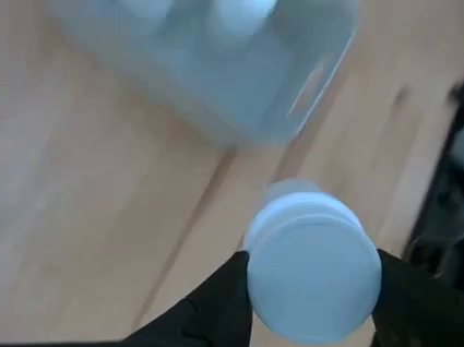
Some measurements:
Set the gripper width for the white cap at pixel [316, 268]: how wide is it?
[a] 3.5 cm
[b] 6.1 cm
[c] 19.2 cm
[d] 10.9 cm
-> [a] 3.5 cm
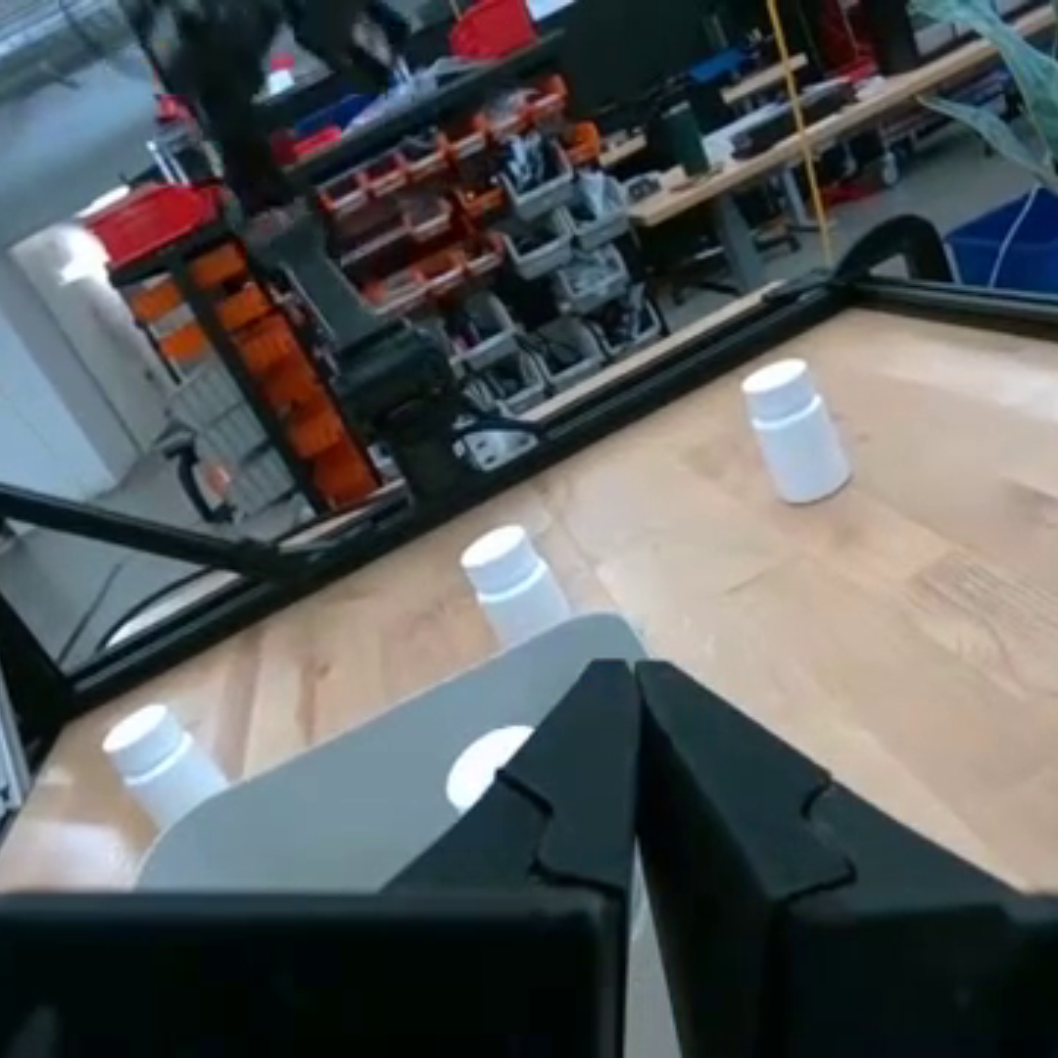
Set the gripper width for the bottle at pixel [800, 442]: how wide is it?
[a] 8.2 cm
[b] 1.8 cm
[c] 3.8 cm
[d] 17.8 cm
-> [c] 3.8 cm
